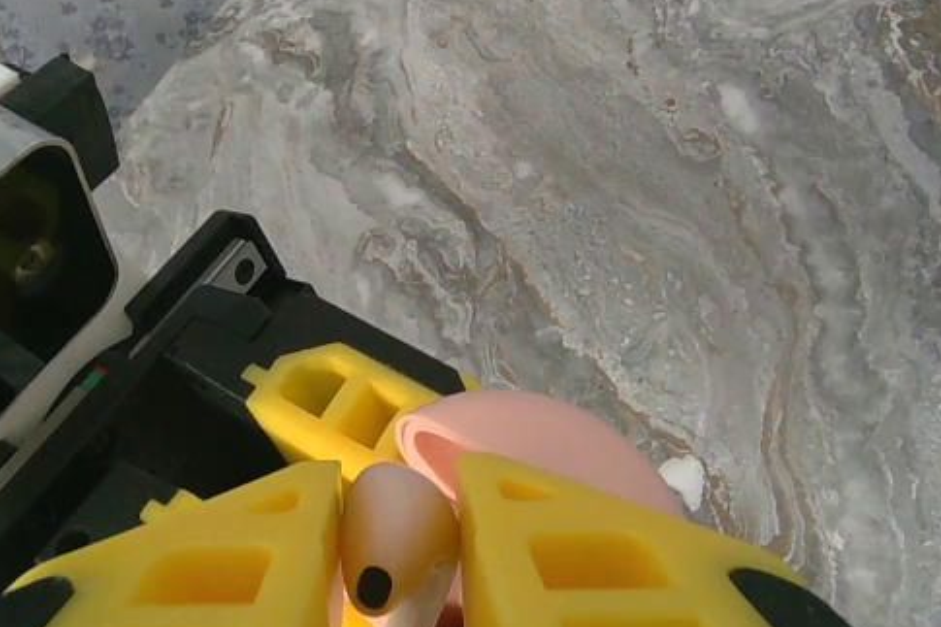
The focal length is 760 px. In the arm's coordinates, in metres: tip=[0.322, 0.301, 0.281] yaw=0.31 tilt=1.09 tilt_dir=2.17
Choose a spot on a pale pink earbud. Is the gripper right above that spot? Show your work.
Pale pink earbud: at (392, 538)
Spot straight below the gripper: (399, 491)
Gap right in the image: about 0.003 m
Gap up in the image: about -0.007 m
Image right, in the arm's axes = (cos(yaw), sin(yaw)) = (cos(0.31), sin(0.31)) = (0.952, 0.305)
Image up, in the arm's axes = (-sin(yaw), cos(yaw)) = (-0.305, 0.952)
Move = gap right * image right + gap up * image up = 0.003 * (0.952, 0.305) + (-0.007) * (-0.305, 0.952) = (0.005, -0.006) m
New position = tip + move = (0.322, 0.301) + (0.005, -0.006) = (0.327, 0.295) m
Length of the move = sqrt(0.005^2 + (-0.006)^2) = 0.008 m
Lined up (within 0.02 m)? 0.008 < 0.02, so yes
